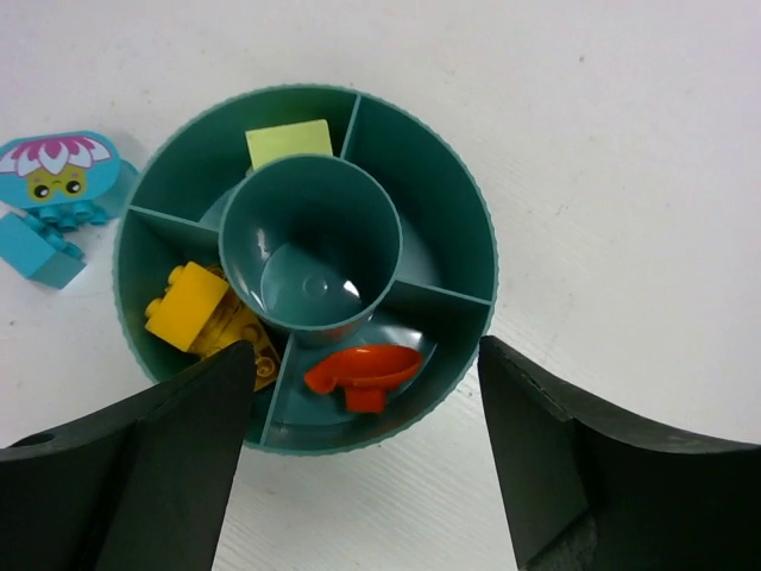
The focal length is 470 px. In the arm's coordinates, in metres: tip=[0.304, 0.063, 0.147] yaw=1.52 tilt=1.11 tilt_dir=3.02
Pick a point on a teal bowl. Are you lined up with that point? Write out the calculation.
Teal bowl: at (434, 306)
Spot straight below the gripper: (349, 367)
Offset right in the image ≈ 0.037 m
Offset up in the image ≈ 0.025 m
Image right, in the arm's axes = (cos(yaw), sin(yaw)) = (cos(1.52), sin(1.52)) = (0.051, 0.999)
Image up, in the arm's axes = (-sin(yaw), cos(yaw)) = (-0.999, 0.051)
Move = offset right × image right + offset up × image up = 0.037 × (0.051, 0.999) + 0.025 × (-0.999, 0.051) = (-0.023, 0.038) m
New position = tip + move = (0.304, 0.063) + (-0.023, 0.038) = (0.281, 0.101) m
Distance to move = √((-0.023)² + 0.038²) = 0.044 m
Lined up (within 0.02 m)? 0.044 ≥ 0.02, so no
